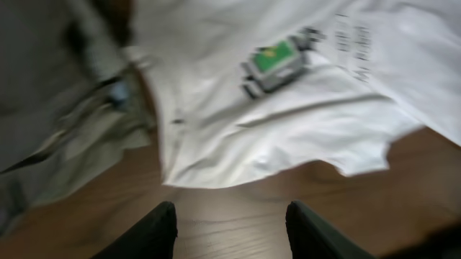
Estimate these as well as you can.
Prompt: If we only count the gripper's forward direction, how far is the grey garment at 45,83 from the fingertips, in mm? Answer in JSON.
Response: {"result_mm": 121}

Prompt: Which way and how far, horizontally and vertically, to line the fingers up with the grey garment at 45,83, in mm? Answer in JSON. Positive means right and up.
Response: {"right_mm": -157, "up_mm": 21}

